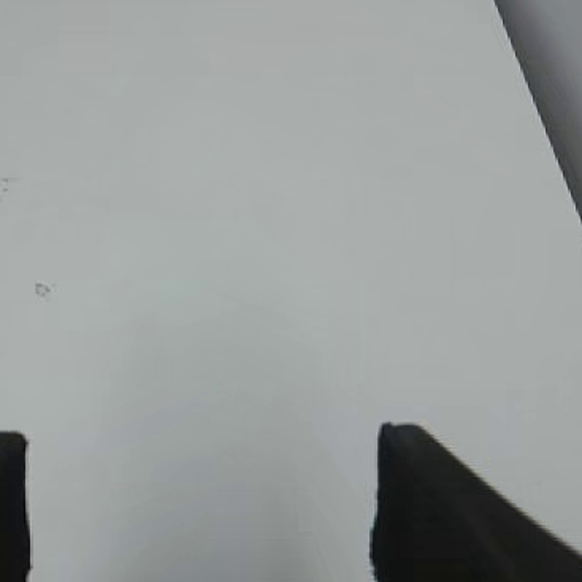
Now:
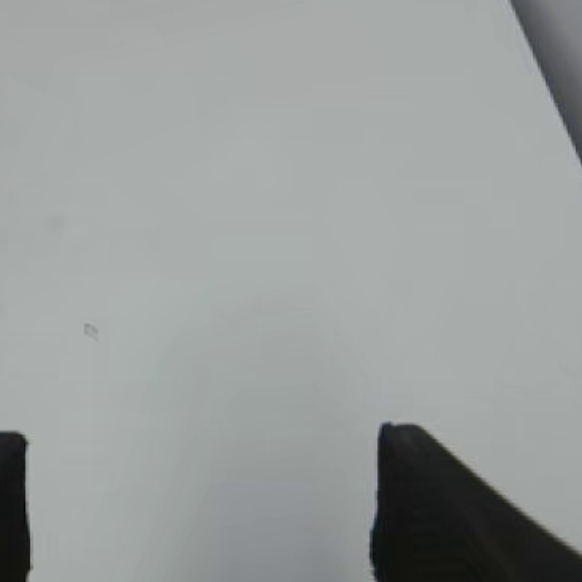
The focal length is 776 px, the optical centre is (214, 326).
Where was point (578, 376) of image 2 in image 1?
[538, 349]
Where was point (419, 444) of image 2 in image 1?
on the gripper
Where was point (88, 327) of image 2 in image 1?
[39, 287]
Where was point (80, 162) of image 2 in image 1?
[35, 117]
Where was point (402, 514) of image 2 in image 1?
on the gripper
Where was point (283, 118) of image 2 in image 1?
[248, 80]
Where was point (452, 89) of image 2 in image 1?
[421, 59]
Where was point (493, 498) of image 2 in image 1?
on the gripper
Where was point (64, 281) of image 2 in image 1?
[15, 239]
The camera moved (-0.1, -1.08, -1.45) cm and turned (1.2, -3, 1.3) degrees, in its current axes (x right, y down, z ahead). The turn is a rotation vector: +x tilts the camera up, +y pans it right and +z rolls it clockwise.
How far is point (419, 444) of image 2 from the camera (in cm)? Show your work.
Same point in image 1: it moves with the camera, so can't triangulate
Depth ≈ 11.0 cm
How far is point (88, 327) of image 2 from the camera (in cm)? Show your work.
Same point in image 1: (39, 287)
Lens distortion: small
Without the rotation = (39, 287) rotated by (-1.2, 3, -1.3) degrees = (81, 307)
Disparity in y = 307 - 327 = -20 px
Pixels from centre = 307 - 326 = -19 px
Depth = (focal length × move down - pixels from centre × move ahead) / disparity = (776 × (-1.08) - (-19) × (-1.45)) / (-20) = (-838.08 - 27.55) / (-20) = -865.63 / (-20) = 43.3 cm
